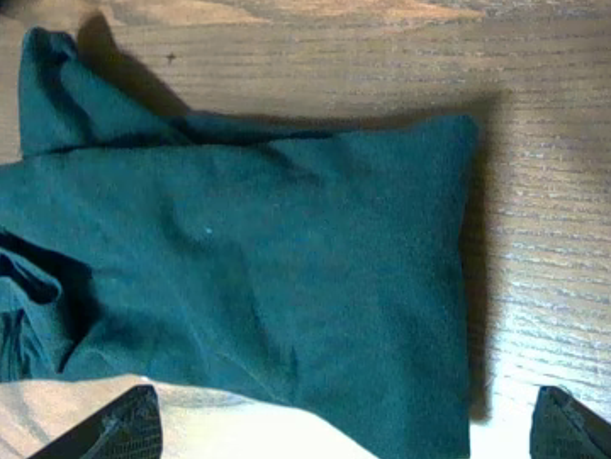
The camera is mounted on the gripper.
[request] what is distance of point (x=547, y=266) to the camera
Roughly is fine.
[reply] About 200 mm
[request] what is distance of point (x=44, y=82) to the camera
Roughly is fine.
[reply] About 286 mm
[request] what is distance of point (x=31, y=390) to the camera
Roughly is fine.
[reply] About 344 mm
[request] what is distance of point (x=282, y=288) to the camera
Roughly is fine.
[reply] About 216 mm
[request] what is distance of point (x=455, y=442) to the camera
Roughly is fine.
[reply] About 192 mm
[request] what is distance of point (x=134, y=14) to the camera
Roughly is fine.
[reply] About 308 mm
[request] please estimate depth for point (x=148, y=407)
Roughly is fine.
[reply] About 91 mm
